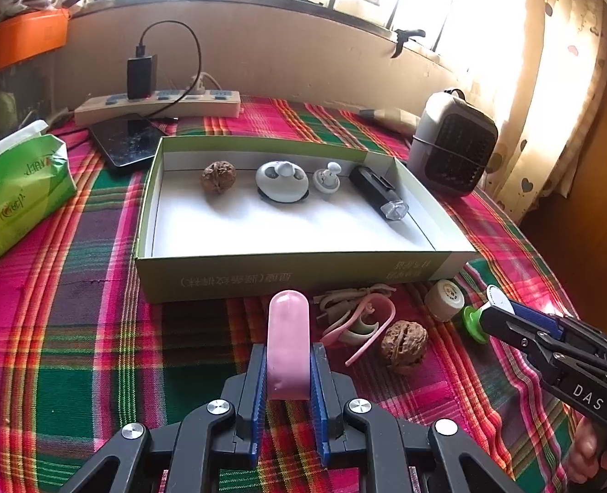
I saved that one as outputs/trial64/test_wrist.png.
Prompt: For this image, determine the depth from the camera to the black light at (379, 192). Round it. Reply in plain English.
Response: Around 26 cm.

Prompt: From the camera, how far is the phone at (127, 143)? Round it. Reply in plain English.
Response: Depth: 25 cm.

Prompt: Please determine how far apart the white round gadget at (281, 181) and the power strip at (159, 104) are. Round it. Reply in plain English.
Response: I'd say 25 cm.

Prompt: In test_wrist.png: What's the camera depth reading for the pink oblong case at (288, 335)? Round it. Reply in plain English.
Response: Estimated at 11 cm.

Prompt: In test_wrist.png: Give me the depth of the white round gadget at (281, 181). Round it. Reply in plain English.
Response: Somewhere near 23 cm.

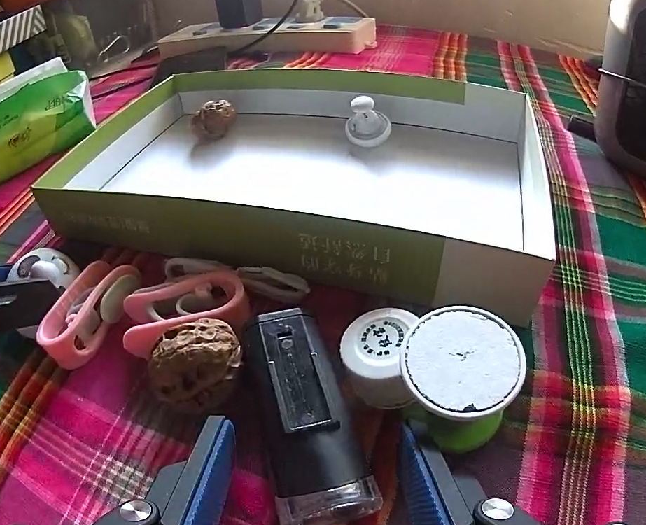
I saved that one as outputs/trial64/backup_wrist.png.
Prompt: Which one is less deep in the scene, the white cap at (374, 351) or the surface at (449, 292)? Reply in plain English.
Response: Pretty sure it's the white cap at (374, 351).

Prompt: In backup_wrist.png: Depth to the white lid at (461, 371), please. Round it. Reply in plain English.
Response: The camera is 10 cm from the white lid at (461, 371).

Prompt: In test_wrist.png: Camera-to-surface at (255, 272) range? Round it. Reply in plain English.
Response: That's 14 cm.

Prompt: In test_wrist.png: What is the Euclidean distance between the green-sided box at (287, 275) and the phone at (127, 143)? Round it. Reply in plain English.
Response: Best guess: 24 cm.

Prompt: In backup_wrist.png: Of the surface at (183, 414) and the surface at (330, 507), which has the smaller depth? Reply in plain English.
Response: The surface at (330, 507), I think.

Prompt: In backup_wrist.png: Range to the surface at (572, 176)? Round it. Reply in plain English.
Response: Approximately 22 cm.

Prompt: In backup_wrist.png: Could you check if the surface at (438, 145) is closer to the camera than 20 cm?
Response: no

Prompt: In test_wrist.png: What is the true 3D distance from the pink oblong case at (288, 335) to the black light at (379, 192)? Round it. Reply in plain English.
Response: The distance is about 19 cm.

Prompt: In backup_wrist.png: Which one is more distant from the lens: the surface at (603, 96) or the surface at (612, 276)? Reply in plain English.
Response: The surface at (603, 96) is more distant.

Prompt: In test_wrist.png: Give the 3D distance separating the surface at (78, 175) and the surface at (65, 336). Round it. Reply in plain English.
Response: I get 18 cm.

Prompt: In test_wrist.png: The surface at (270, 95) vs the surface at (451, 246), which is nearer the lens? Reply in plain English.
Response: The surface at (451, 246) is in front.

